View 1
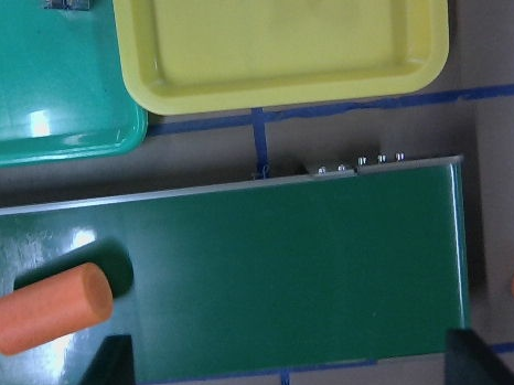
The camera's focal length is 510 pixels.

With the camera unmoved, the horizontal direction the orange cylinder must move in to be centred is right.
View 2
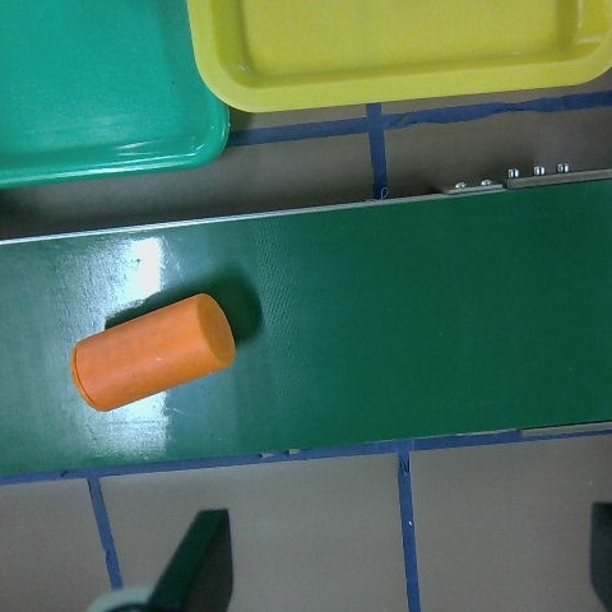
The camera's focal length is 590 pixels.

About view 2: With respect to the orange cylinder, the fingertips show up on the right side of the frame.
